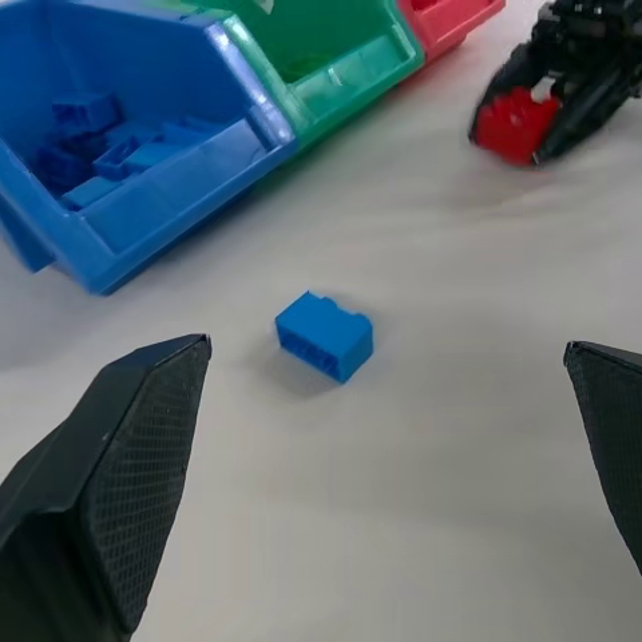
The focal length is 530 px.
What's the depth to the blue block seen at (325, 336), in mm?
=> 190 mm.
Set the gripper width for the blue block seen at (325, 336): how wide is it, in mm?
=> 24 mm.
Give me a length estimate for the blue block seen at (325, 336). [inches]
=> 1.4 in.
